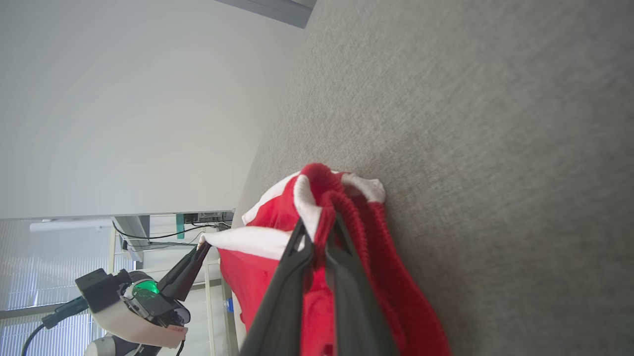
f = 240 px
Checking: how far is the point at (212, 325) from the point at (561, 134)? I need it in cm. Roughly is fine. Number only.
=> 255
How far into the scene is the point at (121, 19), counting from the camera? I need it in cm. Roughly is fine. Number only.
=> 40
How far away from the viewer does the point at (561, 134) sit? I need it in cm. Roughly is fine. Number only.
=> 7
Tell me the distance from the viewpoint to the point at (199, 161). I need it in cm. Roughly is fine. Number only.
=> 81
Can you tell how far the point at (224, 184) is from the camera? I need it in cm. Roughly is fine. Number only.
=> 99
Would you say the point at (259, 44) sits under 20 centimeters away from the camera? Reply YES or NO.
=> NO.
